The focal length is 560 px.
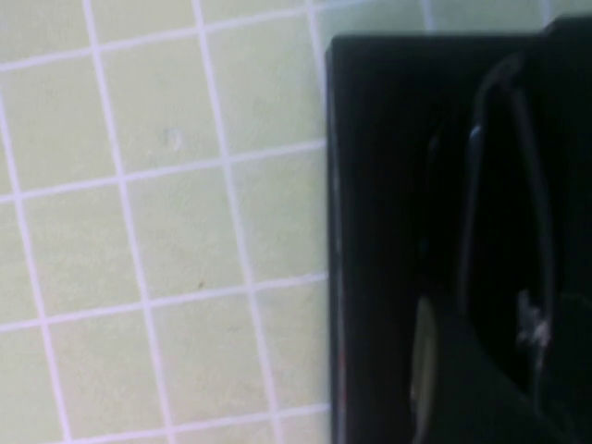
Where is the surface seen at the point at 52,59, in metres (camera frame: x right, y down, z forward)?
(-0.092, -0.066, 0.215)

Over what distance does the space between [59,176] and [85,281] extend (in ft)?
0.135

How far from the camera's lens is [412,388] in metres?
0.192

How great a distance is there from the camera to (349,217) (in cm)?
19.0

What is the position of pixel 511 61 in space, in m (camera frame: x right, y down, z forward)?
(0.070, -0.056, 0.182)

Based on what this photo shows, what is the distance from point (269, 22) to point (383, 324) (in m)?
0.119

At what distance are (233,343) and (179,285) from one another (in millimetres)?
30

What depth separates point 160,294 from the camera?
0.213 meters

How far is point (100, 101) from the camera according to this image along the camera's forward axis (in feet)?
0.704

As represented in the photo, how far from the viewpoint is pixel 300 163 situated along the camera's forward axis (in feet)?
0.692

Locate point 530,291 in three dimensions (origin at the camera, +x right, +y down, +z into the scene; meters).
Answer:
(0.079, 0.019, 0.188)

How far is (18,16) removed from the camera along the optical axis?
8.51 inches

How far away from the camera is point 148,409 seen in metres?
0.214

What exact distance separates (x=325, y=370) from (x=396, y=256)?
53 mm

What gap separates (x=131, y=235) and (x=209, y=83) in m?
0.065

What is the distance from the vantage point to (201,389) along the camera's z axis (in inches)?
8.38

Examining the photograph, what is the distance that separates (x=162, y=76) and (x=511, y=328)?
15.5 cm

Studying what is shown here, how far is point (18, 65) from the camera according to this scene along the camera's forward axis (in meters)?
0.216
